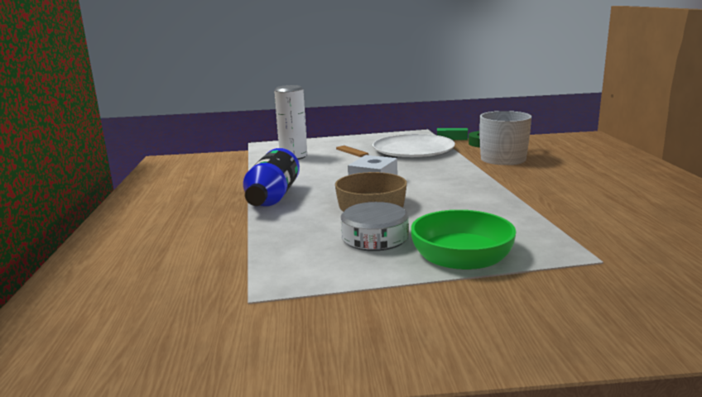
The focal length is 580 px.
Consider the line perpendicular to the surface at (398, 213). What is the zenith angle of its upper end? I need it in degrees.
1
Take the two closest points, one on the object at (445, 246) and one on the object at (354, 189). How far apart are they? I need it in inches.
3.3
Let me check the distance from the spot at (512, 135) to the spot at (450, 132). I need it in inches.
8.0
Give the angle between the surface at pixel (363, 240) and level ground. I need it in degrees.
90
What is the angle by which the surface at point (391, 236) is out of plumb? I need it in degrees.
0
